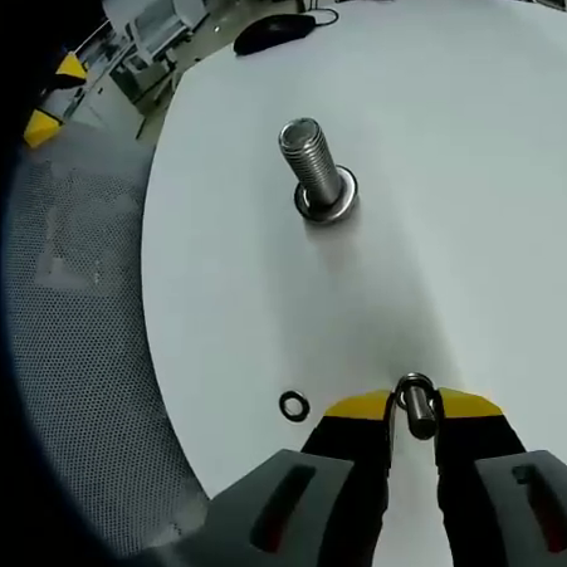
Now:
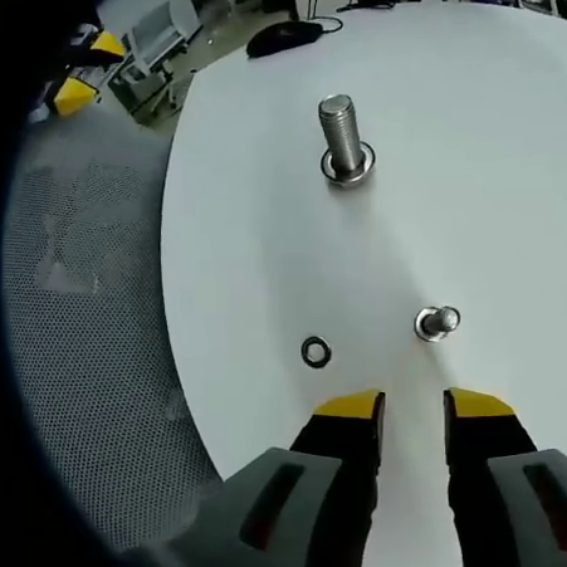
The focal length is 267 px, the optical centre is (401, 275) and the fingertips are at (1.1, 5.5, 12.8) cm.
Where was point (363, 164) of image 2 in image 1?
[343, 197]
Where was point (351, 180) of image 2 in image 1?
[329, 218]
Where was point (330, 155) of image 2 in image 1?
[303, 188]
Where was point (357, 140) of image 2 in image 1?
[333, 170]
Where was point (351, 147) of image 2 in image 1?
[326, 180]
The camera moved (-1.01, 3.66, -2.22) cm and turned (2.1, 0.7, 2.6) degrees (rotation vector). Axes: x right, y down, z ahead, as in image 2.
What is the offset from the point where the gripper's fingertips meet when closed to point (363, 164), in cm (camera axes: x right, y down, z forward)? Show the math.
Same point in image 1: (343, 197)
Lens distortion: too large to triangulate
Estimated depth ≈ 16.2 cm
Right of the camera ≈ -2.4 cm
Down from the camera ≈ -7.3 cm
Offset = (right, down, depth) − fingertips = (-2.4, -7.3, 16.2) − (1.1, 5.5, 12.8) = (-3.5, -12.8, 3.4) cm
Is that point where the fingertips would close? no
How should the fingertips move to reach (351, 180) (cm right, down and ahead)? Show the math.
Same point in image 1: (329, 218)
Lens distortion: too large to triangulate
Estimated depth ≈ 16.1 cm
Right of the camera ≈ -3.2 cm
Down from the camera ≈ -6.1 cm
Offset = (right, down, depth) − fingertips = (-3.2, -6.1, 16.1) − (1.1, 5.5, 12.8) = (-4.3, -11.6, 3.3) cm
Is that point where the fingertips would close? no
